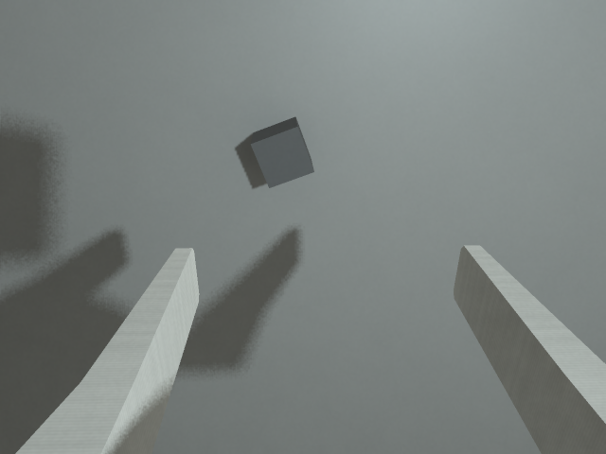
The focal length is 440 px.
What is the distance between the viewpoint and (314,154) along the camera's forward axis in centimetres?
22.8

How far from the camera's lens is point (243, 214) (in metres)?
0.240

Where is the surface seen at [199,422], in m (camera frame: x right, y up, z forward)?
(-0.072, -0.135, 0.305)

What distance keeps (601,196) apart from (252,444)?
10.89 inches

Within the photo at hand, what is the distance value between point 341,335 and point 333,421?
76 mm

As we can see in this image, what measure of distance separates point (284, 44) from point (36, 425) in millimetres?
294

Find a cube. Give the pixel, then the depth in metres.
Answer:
(281, 152), 0.203 metres

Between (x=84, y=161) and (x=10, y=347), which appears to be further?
(x=10, y=347)

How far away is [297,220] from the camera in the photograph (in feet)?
0.798

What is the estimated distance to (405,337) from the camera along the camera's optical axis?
28.2 centimetres

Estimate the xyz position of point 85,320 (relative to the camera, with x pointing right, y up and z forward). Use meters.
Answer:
(-0.130, -0.056, 0.264)

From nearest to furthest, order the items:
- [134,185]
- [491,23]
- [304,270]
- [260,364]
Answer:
[491,23] < [134,185] < [304,270] < [260,364]

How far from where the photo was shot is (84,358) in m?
0.276

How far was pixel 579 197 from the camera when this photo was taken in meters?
0.246

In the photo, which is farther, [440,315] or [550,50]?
[440,315]

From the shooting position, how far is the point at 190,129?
21.9cm

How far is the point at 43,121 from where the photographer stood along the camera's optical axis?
0.702 ft
